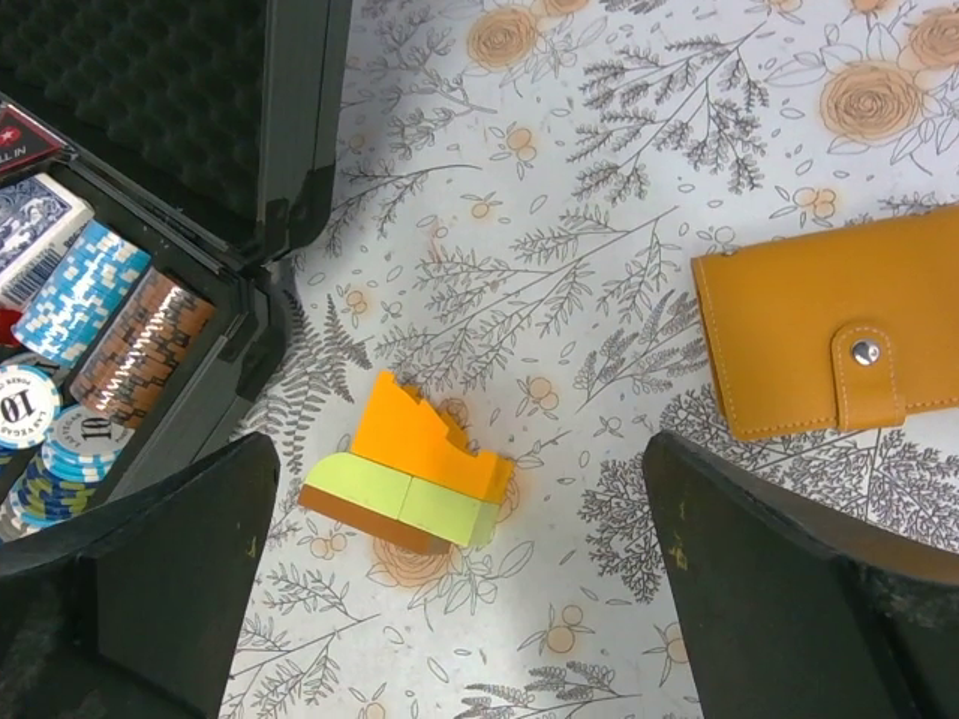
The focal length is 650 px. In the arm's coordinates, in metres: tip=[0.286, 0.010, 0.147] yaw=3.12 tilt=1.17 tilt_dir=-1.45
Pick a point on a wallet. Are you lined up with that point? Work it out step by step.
Wallet: at (865, 333)
Spot straight below the gripper: (566, 494)
Error right in the image ≈ 0.119 m
Error up in the image ≈ 0.055 m
Image right, in the arm's axes = (cos(yaw), sin(yaw)) = (cos(3.12), sin(3.12)) = (-1.000, 0.022)
Image up, in the arm's axes = (-sin(yaw), cos(yaw)) = (-0.022, -1.000)
Move = error right × image right + error up × image up = 0.119 × (-1.000, 0.022) + 0.055 × (-0.022, -1.000) = (-0.120, -0.052) m
Target = tip + move = (0.286, 0.010) + (-0.120, -0.052) = (0.166, -0.042) m
Distance to move = √((-0.120)² + (-0.052)²) = 0.131 m
Lined up (within 0.02 m)? 0.131 ≥ 0.02, so no
